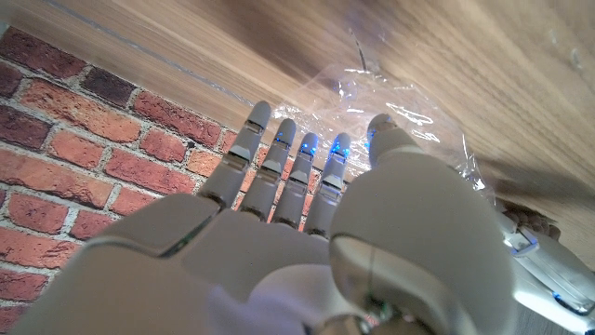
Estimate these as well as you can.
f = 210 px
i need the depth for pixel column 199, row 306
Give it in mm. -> 49
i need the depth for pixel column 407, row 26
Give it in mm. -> 106
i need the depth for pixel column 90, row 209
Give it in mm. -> 441
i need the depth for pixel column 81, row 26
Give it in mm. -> 267
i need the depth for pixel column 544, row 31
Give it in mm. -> 86
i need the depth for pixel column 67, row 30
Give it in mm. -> 300
